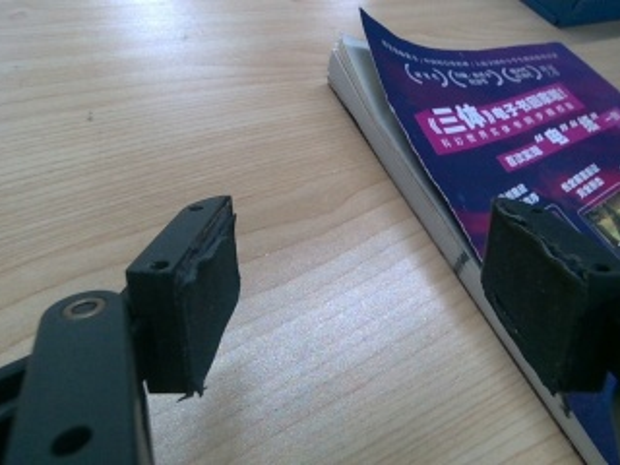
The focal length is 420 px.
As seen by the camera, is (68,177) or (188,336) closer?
(188,336)

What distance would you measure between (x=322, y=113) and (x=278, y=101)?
0.023m

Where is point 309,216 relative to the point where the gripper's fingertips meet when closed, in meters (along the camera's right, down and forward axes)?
(-0.011, -0.002, 0.067)

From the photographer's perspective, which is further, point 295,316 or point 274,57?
point 274,57

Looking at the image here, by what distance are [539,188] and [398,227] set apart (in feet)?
0.236

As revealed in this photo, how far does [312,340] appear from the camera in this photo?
0.470ft

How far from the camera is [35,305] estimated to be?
0.140m

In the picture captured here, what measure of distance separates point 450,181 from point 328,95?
0.087m

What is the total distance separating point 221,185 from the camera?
17.8 cm

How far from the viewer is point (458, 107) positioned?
212mm

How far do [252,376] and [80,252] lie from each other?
76mm

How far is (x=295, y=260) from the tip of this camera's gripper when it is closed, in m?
0.058

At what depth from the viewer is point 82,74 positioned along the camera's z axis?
207 millimetres

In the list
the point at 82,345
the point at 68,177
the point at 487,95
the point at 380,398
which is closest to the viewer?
the point at 82,345

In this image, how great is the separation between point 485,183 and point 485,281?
90 mm

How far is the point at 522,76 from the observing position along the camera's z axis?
245 mm

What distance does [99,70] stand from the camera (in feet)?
0.690

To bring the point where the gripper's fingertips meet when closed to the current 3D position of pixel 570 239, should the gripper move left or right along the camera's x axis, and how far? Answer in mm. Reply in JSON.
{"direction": "right", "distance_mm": 40}

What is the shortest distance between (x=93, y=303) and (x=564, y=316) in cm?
8.3

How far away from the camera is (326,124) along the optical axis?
209 mm

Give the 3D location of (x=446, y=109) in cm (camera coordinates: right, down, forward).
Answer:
(6.8, -6.2, 20.6)

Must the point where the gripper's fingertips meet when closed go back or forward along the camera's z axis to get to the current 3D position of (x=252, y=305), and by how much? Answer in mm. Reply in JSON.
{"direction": "forward", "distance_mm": 41}

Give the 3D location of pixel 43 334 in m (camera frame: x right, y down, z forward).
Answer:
(-0.041, 0.016, 0.067)

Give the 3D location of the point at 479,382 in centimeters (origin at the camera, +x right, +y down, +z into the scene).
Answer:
(5.8, 5.2, 14.1)

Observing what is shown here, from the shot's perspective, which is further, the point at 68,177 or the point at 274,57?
the point at 274,57

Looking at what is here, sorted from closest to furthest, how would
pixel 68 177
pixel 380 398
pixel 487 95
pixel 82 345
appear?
pixel 82 345
pixel 380 398
pixel 68 177
pixel 487 95

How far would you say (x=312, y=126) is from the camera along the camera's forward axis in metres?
0.206
